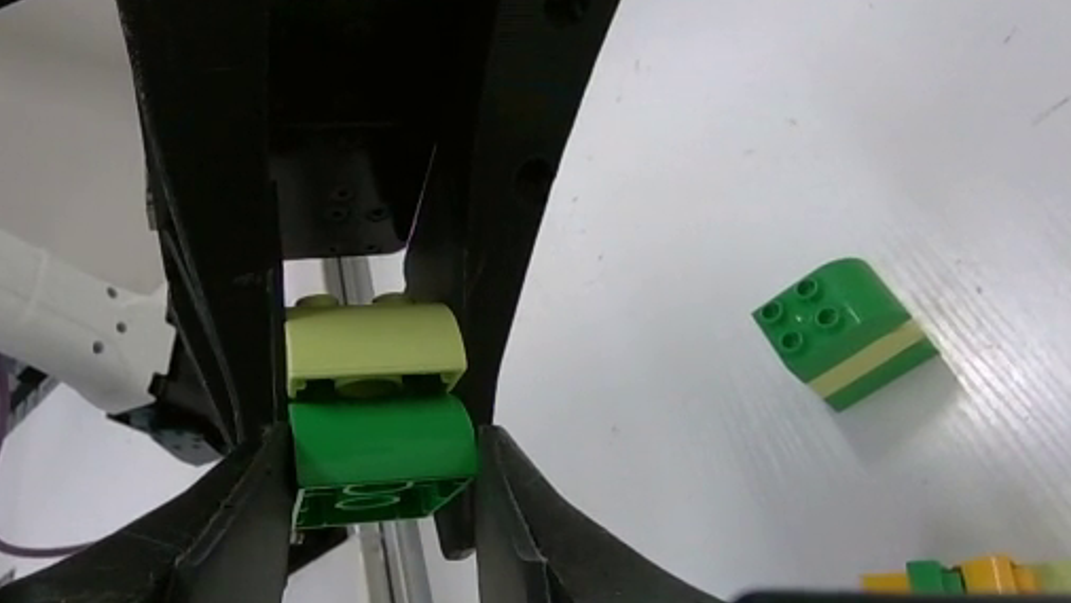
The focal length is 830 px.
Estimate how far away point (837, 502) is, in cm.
35.0
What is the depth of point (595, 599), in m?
0.073
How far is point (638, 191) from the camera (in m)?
0.493
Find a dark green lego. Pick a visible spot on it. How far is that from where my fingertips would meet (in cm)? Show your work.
Where the fingertips would meet: pixel (383, 441), depth: about 14.9 cm
Dark green lego: pixel (837, 329), depth: about 32.0 cm
Forward = object depth - fingertip depth = 32.0 - 14.9 = 17.1 cm
Right of the fingertips: about 16.9 cm
Down from the fingertips: about -2.1 cm
Straight-line distance = sqrt(forward^2 + right^2 + down^2) = sqrt(17.1^2 + 16.9^2 + (-2.1)^2) = 24.1 cm
